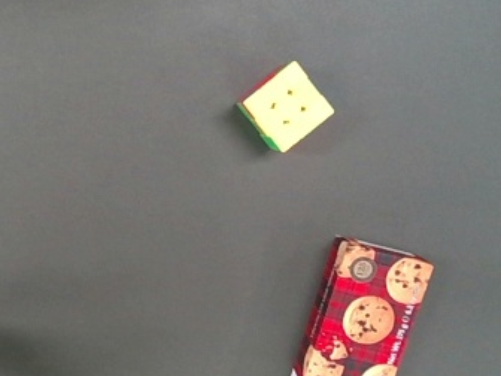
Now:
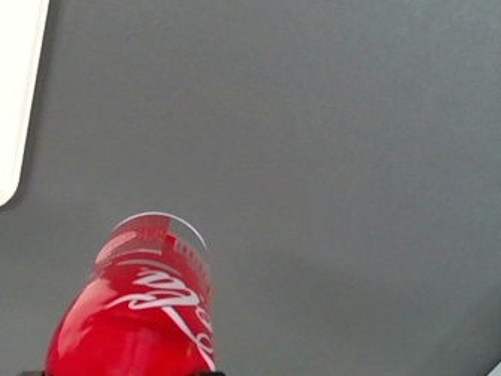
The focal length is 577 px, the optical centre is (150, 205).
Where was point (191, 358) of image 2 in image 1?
moved
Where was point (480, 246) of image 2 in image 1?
[219, 283]
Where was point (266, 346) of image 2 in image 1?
out of view
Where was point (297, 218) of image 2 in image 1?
[53, 314]
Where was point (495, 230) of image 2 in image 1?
[225, 266]
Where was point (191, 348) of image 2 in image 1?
moved
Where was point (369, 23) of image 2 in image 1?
[35, 141]
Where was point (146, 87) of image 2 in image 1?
out of view
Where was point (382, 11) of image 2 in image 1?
[41, 128]
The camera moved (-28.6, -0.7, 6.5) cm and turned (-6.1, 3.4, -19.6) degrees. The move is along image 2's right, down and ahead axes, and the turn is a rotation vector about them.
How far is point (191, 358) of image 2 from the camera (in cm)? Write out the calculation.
In image 1: it moved, so can't triangulate
Estimated depth: about 15.9 cm
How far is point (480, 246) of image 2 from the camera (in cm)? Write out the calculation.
In image 1: (219, 283)
Lens distortion: small
Without the rotation = (219, 283) rotated by (6.1, -3.4, 19.6) degrees = (165, 235)
Shift in x = 165 - 480 = -315 px
Pixels from centre = 165 - 150 = 15 px
Depth = (focal length * move right - pixels from centre * move ahead) / shift = (577 * (-28.6) - 15 * 6.5) / (-315) = (-16502.2 - 97.5) / (-315) = -16599.7 / (-315) = 52.7 cm
